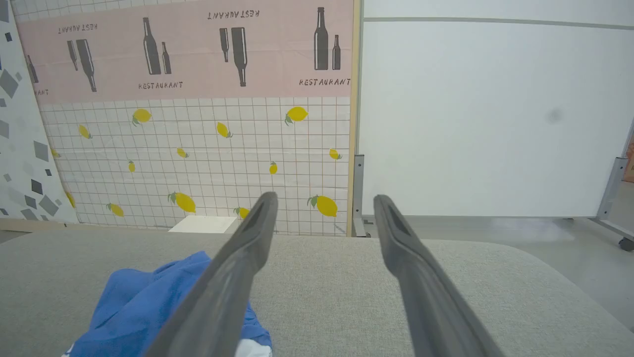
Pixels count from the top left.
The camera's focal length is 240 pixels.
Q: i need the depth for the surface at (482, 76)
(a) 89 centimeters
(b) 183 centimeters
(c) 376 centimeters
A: a
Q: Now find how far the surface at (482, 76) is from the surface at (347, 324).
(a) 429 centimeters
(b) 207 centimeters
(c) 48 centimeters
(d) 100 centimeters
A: d
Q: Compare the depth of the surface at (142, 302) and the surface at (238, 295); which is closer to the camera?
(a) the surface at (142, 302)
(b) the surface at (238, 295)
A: b
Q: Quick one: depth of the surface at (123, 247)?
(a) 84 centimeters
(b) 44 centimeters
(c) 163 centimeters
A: b
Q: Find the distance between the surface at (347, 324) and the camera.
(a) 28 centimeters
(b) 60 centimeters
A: a
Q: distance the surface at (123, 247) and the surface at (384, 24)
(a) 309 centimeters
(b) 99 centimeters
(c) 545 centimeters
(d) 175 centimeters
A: b
